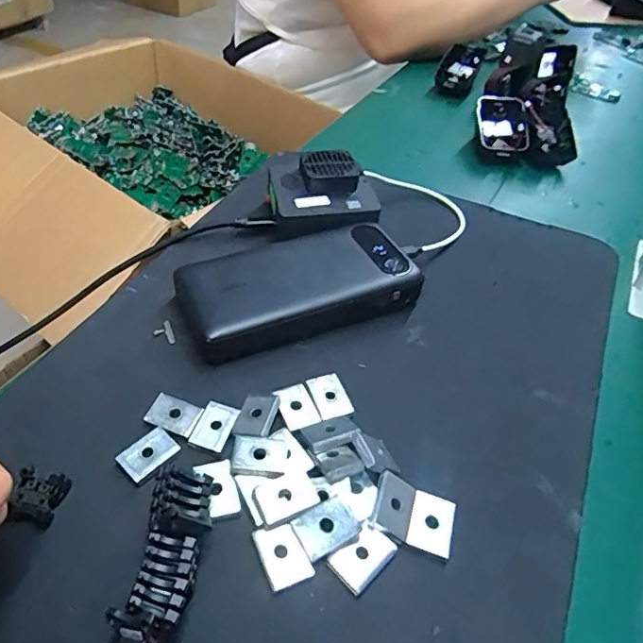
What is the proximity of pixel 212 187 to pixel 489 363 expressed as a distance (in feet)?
2.137

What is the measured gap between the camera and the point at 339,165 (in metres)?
0.410

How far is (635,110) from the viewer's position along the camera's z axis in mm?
666

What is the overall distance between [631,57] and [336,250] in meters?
0.688

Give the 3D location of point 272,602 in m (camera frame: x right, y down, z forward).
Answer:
(-0.022, 0.122, 0.229)

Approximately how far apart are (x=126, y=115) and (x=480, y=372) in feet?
2.959

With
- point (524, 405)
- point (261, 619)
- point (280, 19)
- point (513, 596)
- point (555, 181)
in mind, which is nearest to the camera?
point (261, 619)

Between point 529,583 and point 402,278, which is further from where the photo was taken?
point 402,278

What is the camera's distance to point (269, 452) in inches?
10.53

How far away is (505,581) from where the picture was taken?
0.252 m

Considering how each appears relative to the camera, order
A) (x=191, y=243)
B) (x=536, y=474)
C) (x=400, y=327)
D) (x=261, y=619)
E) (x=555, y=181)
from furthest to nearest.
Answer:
(x=555, y=181) → (x=191, y=243) → (x=400, y=327) → (x=536, y=474) → (x=261, y=619)

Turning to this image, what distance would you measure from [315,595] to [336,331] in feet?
0.533

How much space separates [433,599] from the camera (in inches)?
9.44

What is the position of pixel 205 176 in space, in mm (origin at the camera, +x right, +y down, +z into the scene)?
(-202, -251, 882)

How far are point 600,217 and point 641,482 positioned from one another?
0.851 ft

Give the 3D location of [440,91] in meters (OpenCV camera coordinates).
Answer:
(0.139, -0.276, 0.643)

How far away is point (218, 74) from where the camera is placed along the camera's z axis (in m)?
0.900

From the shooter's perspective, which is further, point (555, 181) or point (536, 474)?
point (555, 181)

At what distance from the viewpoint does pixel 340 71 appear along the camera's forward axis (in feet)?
2.992

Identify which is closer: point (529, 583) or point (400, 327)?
point (529, 583)

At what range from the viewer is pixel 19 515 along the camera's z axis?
0.785ft

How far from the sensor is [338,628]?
0.743 ft

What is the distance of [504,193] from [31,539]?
1.503ft
